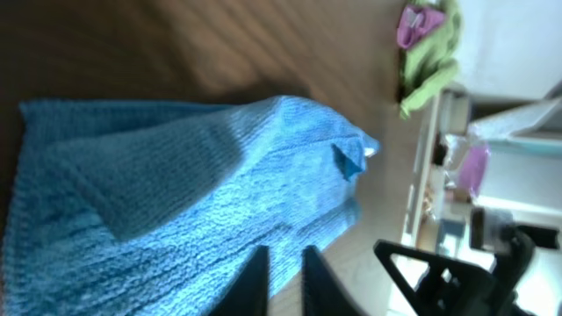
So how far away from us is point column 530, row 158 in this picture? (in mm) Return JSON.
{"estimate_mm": 2520}
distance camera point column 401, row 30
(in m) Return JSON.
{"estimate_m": 0.453}
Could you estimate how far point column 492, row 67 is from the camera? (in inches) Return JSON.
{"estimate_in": 36.7}
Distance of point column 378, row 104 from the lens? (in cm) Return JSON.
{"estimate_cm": 41.6}
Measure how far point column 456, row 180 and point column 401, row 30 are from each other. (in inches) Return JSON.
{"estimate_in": 56.6}
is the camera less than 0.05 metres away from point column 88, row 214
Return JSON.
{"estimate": false}
